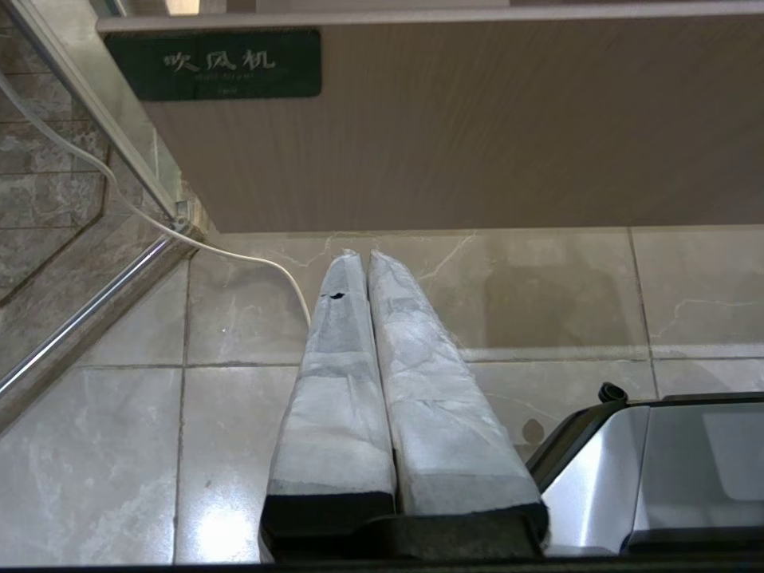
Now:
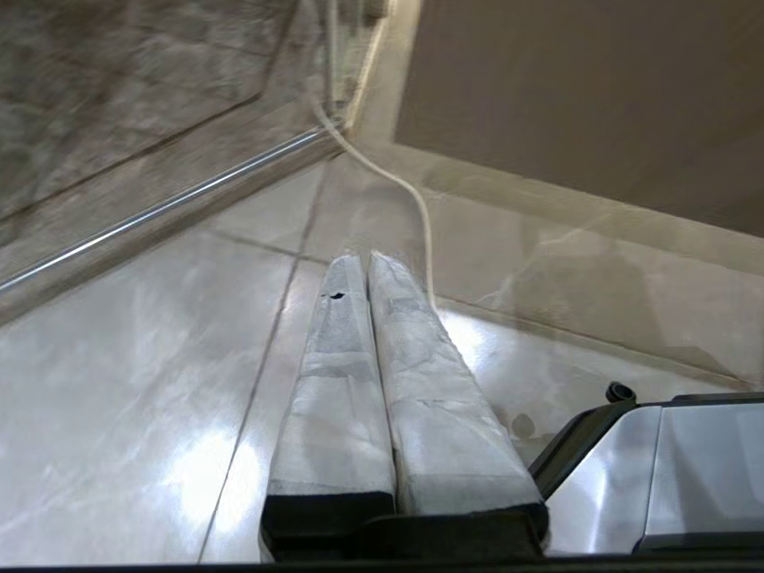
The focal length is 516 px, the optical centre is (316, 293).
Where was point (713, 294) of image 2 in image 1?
[585, 284]
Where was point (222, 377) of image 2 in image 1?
[140, 514]
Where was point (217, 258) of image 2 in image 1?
[103, 392]
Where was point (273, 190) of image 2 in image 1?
[142, 305]
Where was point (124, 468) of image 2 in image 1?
out of view
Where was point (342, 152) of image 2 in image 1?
[197, 250]
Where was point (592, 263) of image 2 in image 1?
[468, 287]
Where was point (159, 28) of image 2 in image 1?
out of view
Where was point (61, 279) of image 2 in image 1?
out of view
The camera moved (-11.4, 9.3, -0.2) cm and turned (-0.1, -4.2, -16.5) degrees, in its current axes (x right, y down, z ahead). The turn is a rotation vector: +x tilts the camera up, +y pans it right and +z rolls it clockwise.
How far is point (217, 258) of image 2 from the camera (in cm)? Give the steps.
Match in image 1: (103, 392)
Lens distortion: small
Corrected for the turn = (103, 392) rotated by (0.1, 4.2, 16.5) degrees = (127, 331)
Shift in x = 127 - 217 = -90 px
Pixels from centre = 127 - 316 = -189 px
Depth = (focal length * move right - pixels from centre * move ahead) / shift = (516 * (-11.4) - (-189) * (-0.2)) / (-90) = (-5882.4 - 37.8) / (-90) = -5920.2 / (-90) = 65.8 cm
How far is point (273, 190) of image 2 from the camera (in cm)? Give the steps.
Match in image 1: (142, 305)
Lens distortion: small
Corrected for the turn = (142, 305) rotated by (0.1, 4.2, 16.5) degrees = (186, 260)
Shift in x = 186 - 273 = -87 px
Pixels from centre = 186 - 316 = -130 px
Depth = (focal length * move right - pixels from centre * move ahead) / shift = (516 * (-11.4) - (-130) * (-0.2)) / (-87) = (-5882.4 - 26) / (-87) = -5908.4 / (-87) = 67.9 cm
